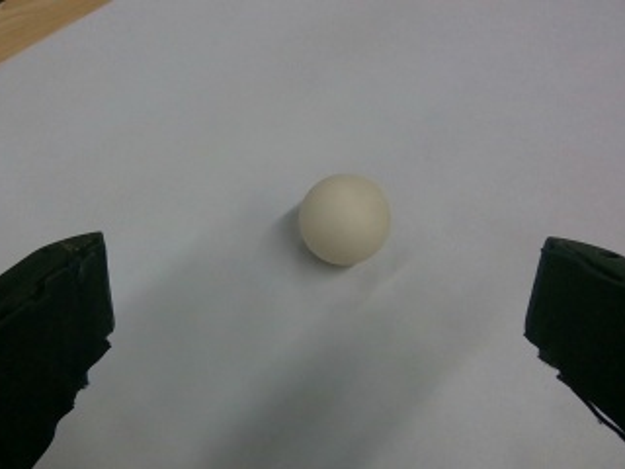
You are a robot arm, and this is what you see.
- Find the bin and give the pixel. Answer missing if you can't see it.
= missing
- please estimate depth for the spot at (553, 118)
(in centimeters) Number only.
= 24.7
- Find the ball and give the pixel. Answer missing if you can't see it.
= (344, 221)
